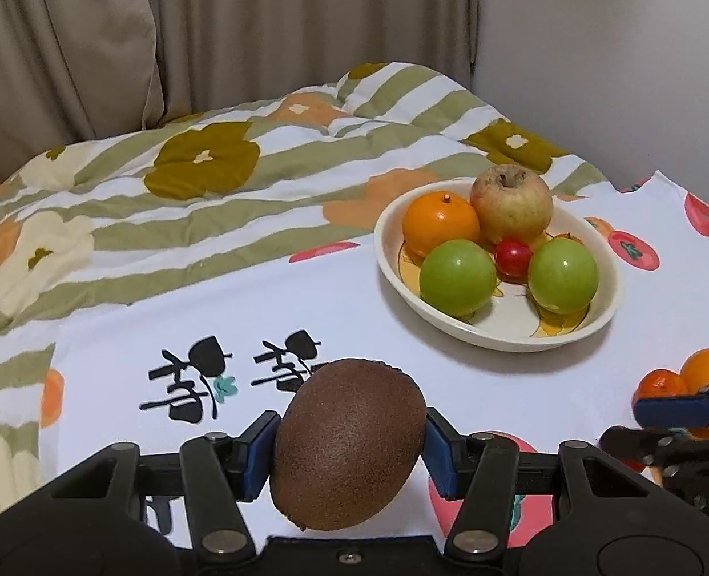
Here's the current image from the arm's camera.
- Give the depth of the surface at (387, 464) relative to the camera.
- 118mm.
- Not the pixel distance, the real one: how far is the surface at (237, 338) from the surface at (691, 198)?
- 543mm.
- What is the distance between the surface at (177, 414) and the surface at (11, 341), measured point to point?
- 548mm.
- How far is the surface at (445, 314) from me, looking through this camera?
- 258mm.
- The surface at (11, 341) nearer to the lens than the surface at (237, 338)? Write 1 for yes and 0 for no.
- 0
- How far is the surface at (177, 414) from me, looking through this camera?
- 247mm.
